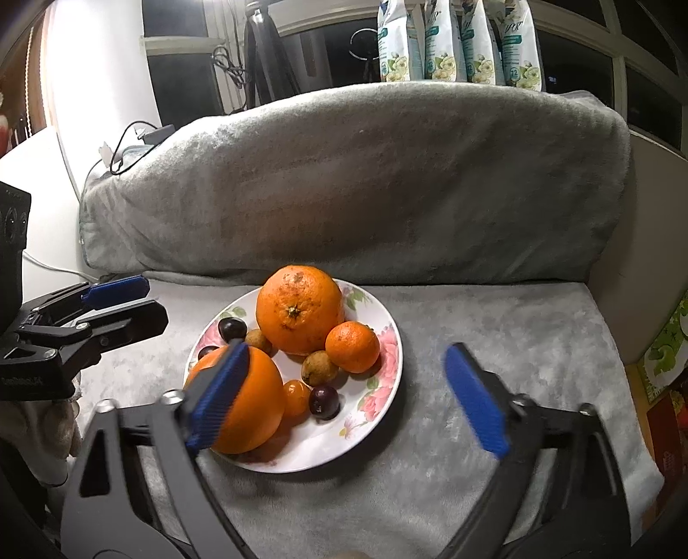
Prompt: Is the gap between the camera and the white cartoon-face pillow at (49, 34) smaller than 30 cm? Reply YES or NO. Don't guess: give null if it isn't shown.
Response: null

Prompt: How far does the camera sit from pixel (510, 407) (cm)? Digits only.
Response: 6.4

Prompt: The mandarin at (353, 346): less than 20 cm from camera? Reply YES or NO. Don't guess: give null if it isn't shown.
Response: YES.

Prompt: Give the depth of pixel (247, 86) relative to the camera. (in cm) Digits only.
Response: 28.7

